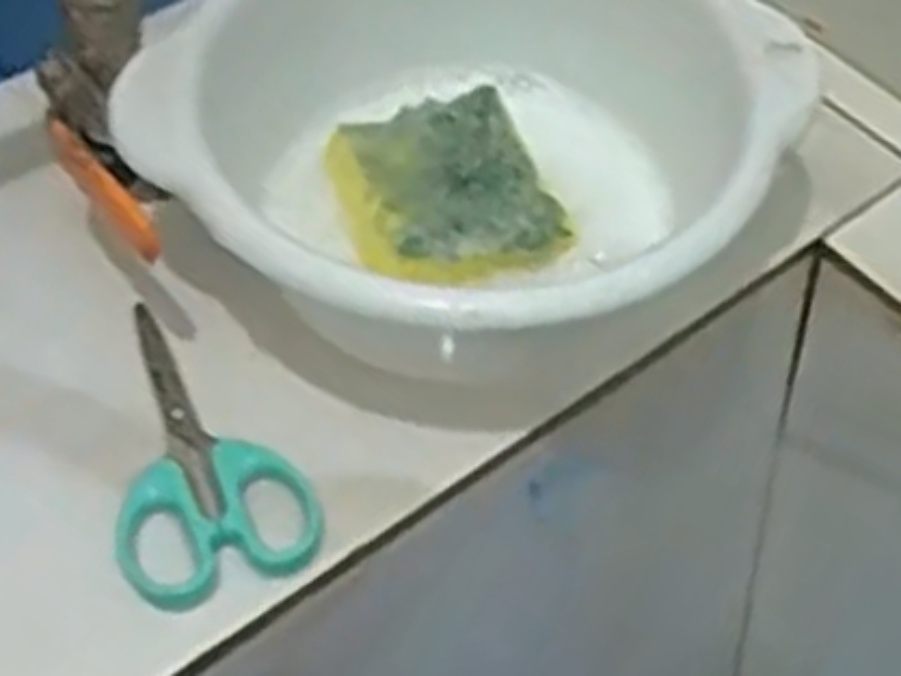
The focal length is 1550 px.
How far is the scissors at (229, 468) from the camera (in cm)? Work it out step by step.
Edges: (133, 321), (324, 527)
Actual span parallel to the image plane ≈ 9.3 cm
Span in pixels = sqrt((324 - 133)^2 + (527 - 321)^2) = 281 px
Depth = focal length * actual span / span in pixels = 1550 * 9.3 / 281 = 51.3 cm
